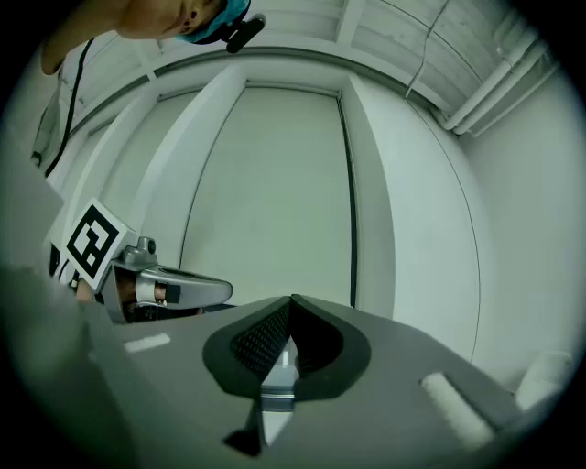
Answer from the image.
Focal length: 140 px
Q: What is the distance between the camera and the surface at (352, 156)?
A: About 67.1 centimeters.
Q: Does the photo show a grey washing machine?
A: no
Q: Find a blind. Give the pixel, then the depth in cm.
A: (265, 182), 57.6 centimeters
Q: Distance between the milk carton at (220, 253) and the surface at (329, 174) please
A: No milk carton in view, so I can't say.
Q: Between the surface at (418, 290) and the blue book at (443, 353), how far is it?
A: This image doesn't seem to have a blue book in it.
